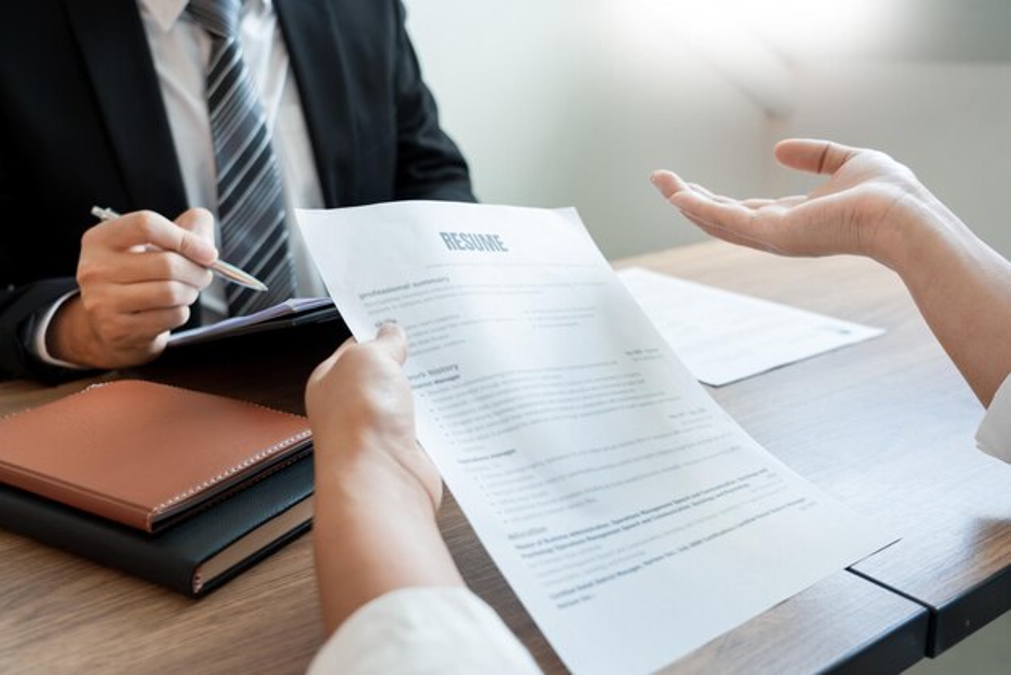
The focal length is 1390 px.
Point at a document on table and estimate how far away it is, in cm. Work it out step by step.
Pixel: (735, 327)
Edges: (622, 281), (880, 333)
Size in pixels = sqrt((880 - 622)^2 + (333 - 281)^2) = 263 px
Real size ≈ 19.0 cm
Depth = focal length * real size / size in pixels = 1390 * 19.0 / 263 = 100.4 cm
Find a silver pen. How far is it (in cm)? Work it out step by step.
Pixel: (213, 267)
Edges: (92, 207), (265, 289)
Size in pixels = sqrt((265 - 92)^2 + (289 - 207)^2) = 191 px
Real size ≈ 12.1 cm
Depth = focal length * real size / size in pixels = 1390 * 12.1 / 191 = 88.1 cm
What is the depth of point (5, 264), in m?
1.099
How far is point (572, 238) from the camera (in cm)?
87.6
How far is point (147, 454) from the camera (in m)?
0.732
